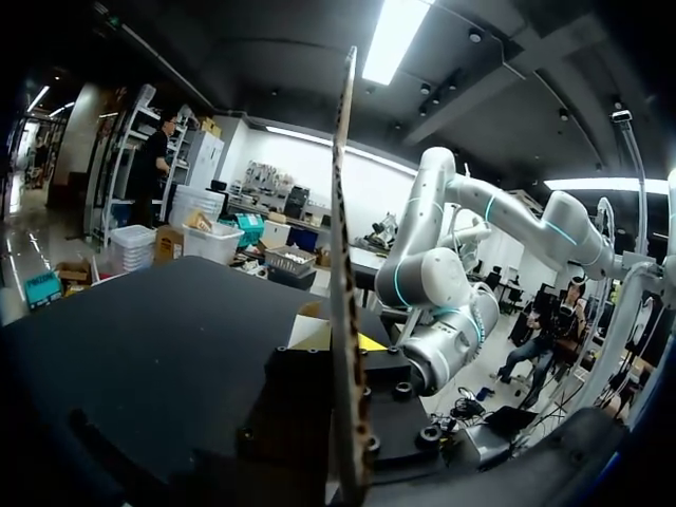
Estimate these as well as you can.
Input: Check whether the distance from the camera to the surface at (311, 262) is below 2.5 metres. Return JSON.
Output: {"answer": true}
Input: Check whether the distance from the camera to the surface at (398, 129) is below 5.5 metres. Return JSON.
Output: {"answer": true}
Input: Check whether the distance from the camera to the surface at (461, 158) is below 2 metres. Return JSON.
Output: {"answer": false}
Input: Check whether the distance from the camera to the surface at (184, 167) is below 1 metre. Return JSON.
Output: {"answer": false}
